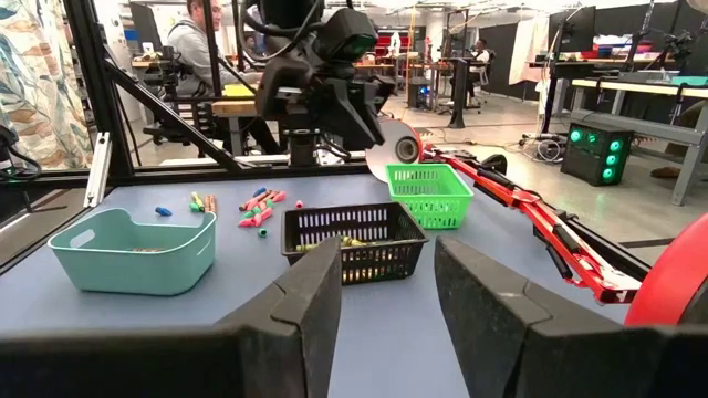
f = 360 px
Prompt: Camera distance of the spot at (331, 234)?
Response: That's 46.5 centimeters.

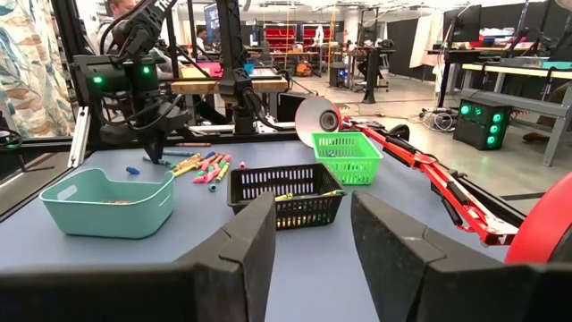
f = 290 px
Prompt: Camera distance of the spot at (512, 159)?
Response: That's 294.6 centimeters.

